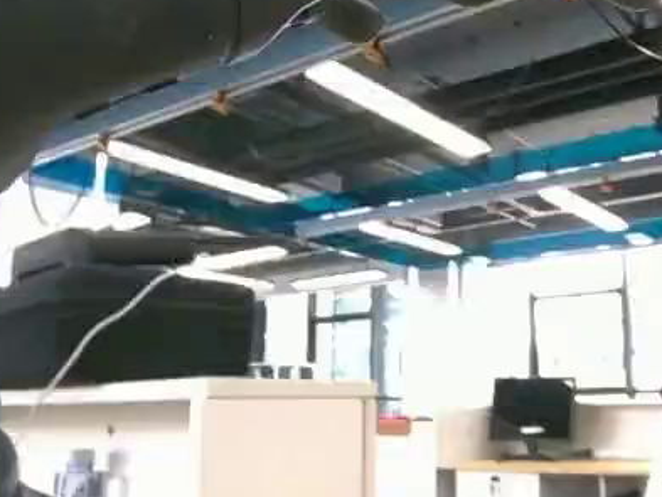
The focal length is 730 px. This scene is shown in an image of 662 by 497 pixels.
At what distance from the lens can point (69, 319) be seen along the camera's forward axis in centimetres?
77.8

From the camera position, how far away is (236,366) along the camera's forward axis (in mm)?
802

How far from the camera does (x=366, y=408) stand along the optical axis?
71.7cm

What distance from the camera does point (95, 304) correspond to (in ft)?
2.501

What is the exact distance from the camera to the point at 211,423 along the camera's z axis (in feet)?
1.967

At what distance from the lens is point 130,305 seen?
747 mm
